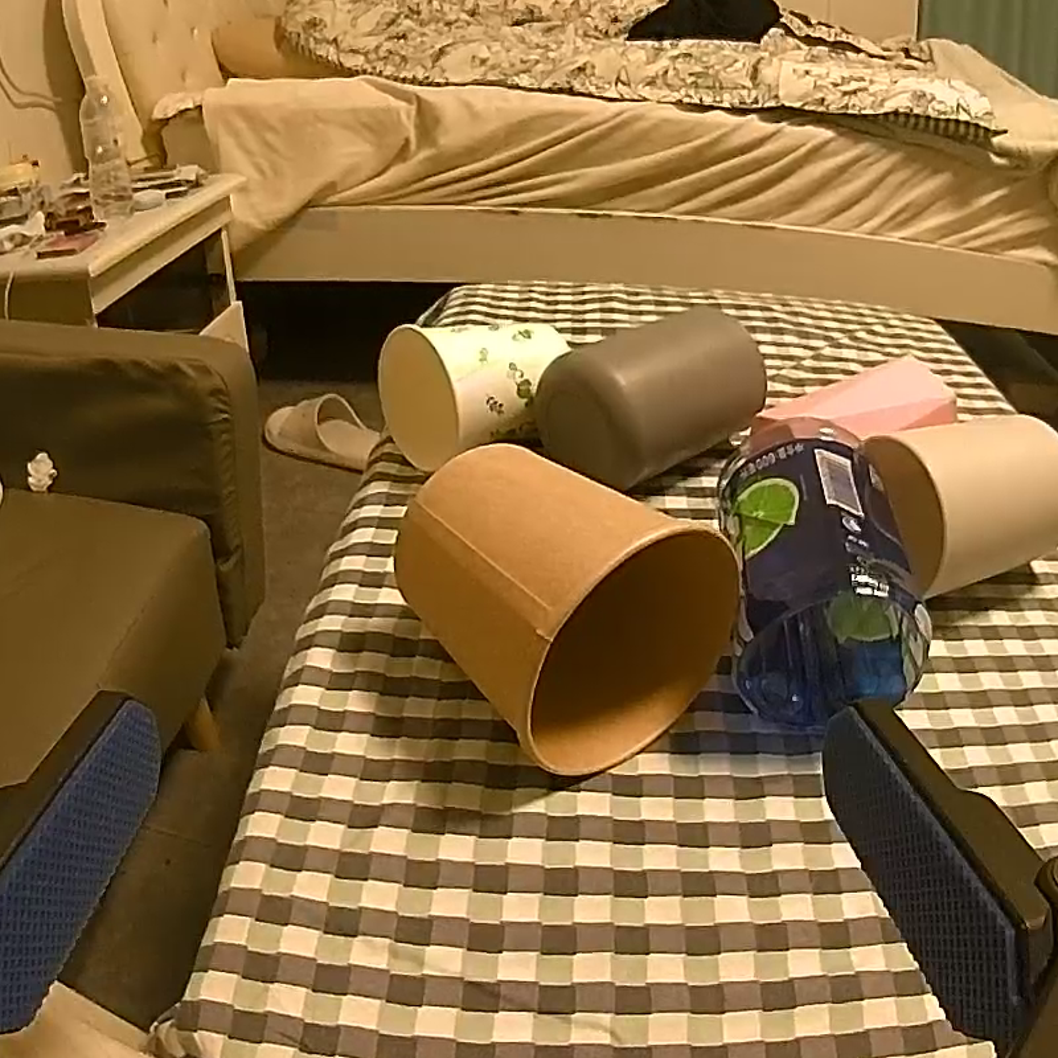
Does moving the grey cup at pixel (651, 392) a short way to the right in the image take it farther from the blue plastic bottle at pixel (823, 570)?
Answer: no
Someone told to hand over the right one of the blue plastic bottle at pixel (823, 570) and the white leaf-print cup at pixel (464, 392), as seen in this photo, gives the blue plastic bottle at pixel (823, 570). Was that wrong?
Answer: no
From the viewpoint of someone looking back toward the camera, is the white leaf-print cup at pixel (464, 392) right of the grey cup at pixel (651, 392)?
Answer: yes
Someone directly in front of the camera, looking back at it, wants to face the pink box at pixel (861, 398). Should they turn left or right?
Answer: left
